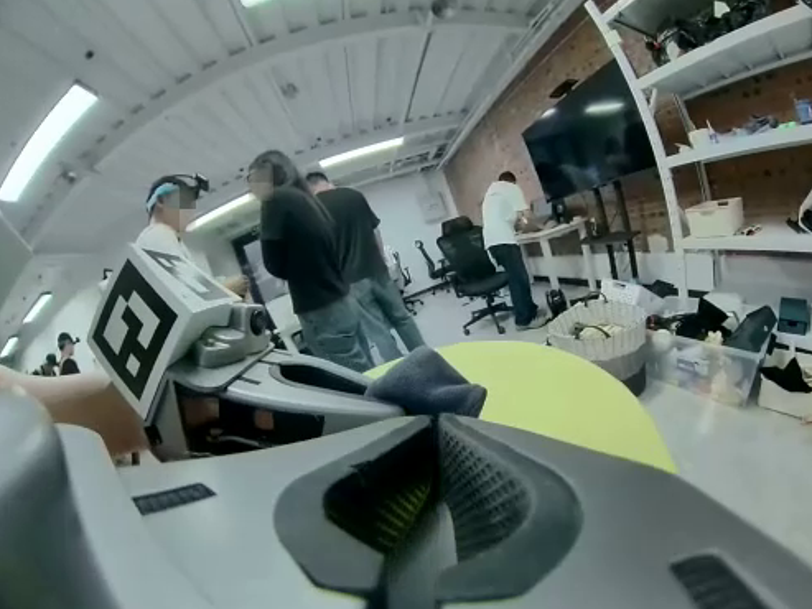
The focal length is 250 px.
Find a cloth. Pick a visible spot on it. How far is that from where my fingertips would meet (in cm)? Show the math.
Where the fingertips would meet: at (423, 415), depth ~ 10.7 cm
Cloth: at (425, 385), depth ~ 16.0 cm
Forward = object depth - fingertip depth = 16.0 - 10.7 = 5.3 cm
Right of the fingertips ~ -0.1 cm
Down from the fingertips ~ 0.5 cm
Straight-line distance = sqrt(forward**2 + right**2 + down**2) = sqrt(5.3**2 + (-0.1)**2 + 0.5**2) = 5.3 cm
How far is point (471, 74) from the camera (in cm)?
269.9
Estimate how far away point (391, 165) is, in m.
4.694
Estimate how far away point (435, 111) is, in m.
3.461
